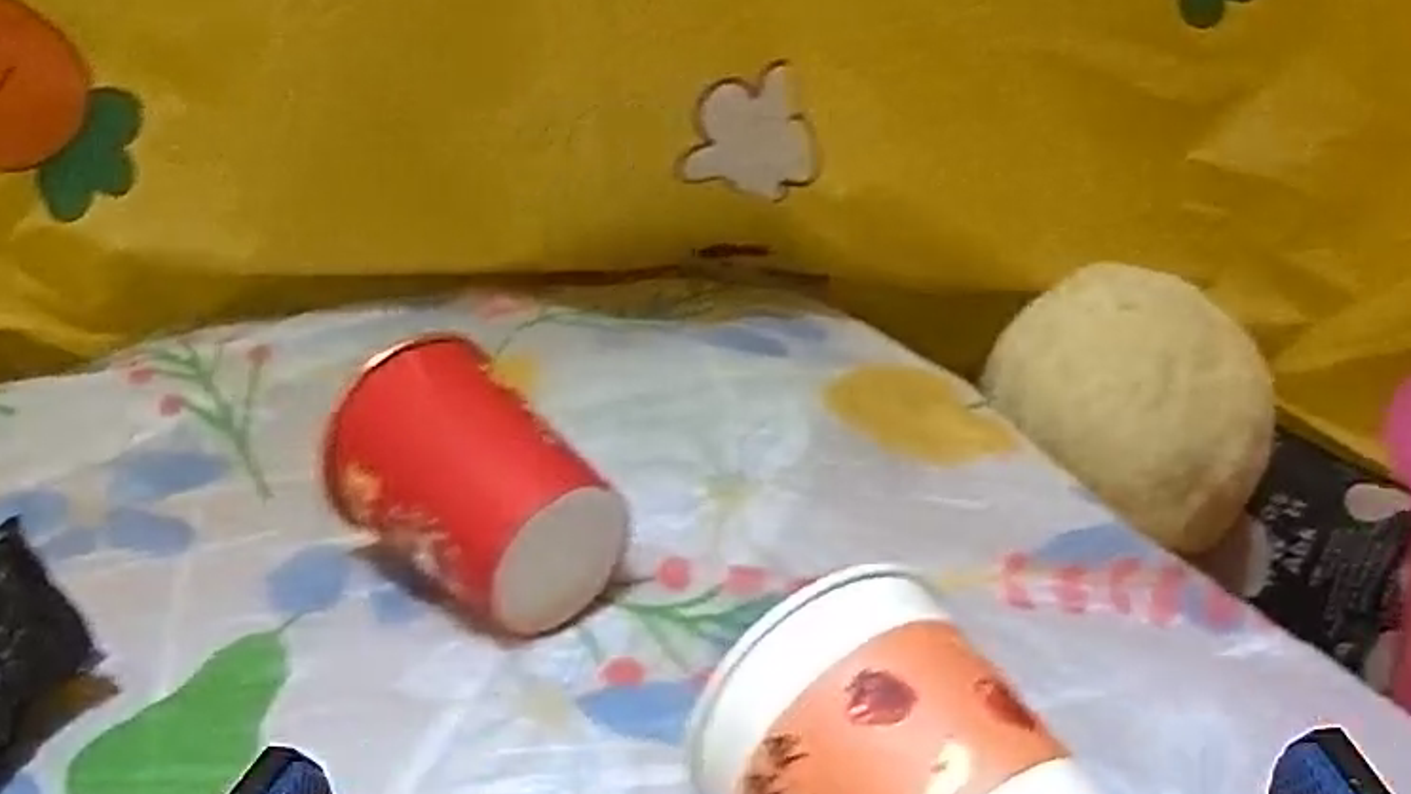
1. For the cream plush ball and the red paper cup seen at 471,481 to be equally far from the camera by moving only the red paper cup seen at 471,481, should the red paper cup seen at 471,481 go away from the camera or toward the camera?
away from the camera
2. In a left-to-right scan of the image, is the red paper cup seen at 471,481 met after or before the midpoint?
before
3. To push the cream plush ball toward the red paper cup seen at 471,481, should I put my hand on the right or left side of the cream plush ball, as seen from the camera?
right
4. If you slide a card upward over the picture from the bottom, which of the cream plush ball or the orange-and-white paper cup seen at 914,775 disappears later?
the cream plush ball
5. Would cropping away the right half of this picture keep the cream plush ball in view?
no
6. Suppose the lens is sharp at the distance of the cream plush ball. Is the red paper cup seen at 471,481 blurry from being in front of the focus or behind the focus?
in front of the focus
